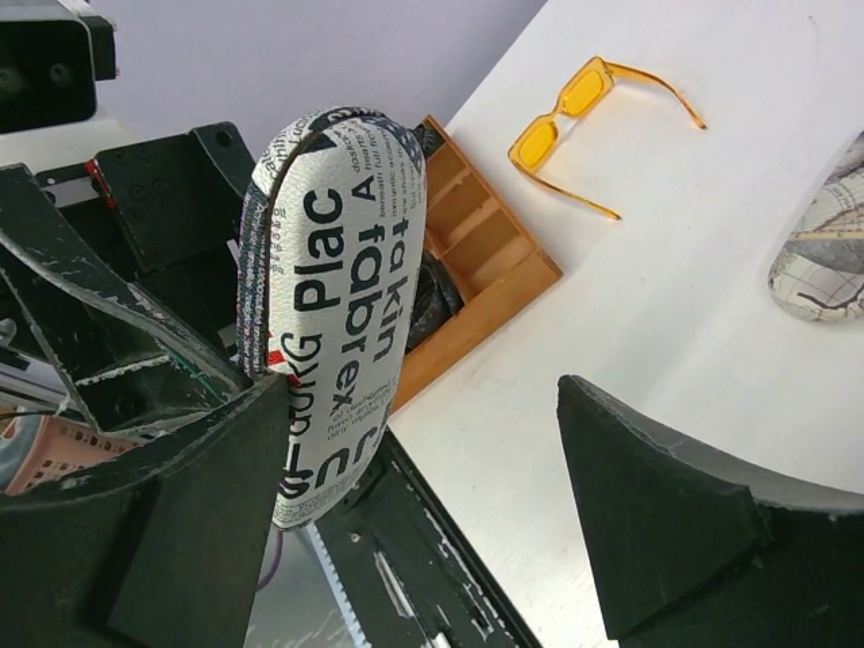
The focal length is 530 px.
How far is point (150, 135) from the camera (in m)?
0.641
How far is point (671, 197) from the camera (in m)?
0.473
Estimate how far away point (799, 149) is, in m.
0.418
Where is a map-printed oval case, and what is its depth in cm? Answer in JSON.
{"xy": [334, 209], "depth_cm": 12.6}
